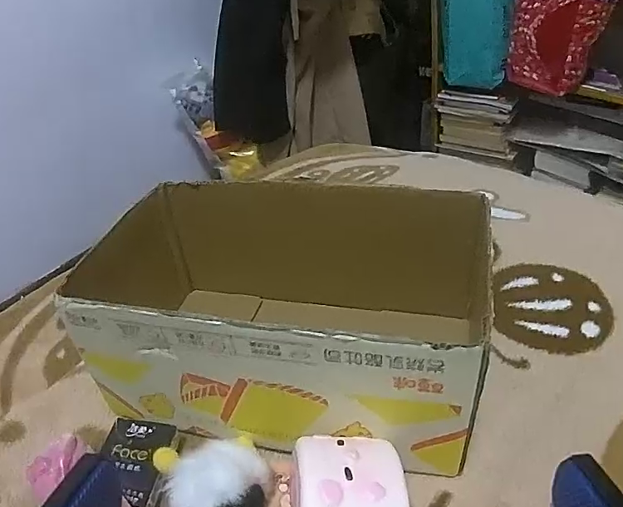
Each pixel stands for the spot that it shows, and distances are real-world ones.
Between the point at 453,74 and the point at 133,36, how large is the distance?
2.656 ft

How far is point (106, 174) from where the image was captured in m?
1.287

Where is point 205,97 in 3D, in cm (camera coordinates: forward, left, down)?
(127.7, 27.6, -40.9)

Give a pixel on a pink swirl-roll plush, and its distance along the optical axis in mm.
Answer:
[352, 502], 210 mm

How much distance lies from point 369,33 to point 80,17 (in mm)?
722

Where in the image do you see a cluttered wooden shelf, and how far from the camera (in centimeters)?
[579, 34], 90.5 centimeters

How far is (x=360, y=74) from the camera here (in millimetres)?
1264

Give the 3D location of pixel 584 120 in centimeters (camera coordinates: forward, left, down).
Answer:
(110.2, -65.9, -34.4)

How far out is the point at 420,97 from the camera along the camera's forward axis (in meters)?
1.342

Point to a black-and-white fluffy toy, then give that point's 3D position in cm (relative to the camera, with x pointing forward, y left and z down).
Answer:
(218,489), at (24.1, 5.0, 12.0)

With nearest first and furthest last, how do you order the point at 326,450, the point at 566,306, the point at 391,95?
the point at 326,450, the point at 566,306, the point at 391,95

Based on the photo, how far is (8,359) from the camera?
414 millimetres

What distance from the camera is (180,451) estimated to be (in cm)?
30.9

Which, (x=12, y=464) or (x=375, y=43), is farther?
(x=375, y=43)

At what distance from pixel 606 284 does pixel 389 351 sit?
0.973ft

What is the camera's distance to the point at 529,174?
121.3 centimetres

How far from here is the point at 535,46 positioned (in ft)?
3.197

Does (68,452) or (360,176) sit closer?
(68,452)

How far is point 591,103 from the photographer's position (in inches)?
41.40

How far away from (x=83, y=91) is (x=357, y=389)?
1.187 meters
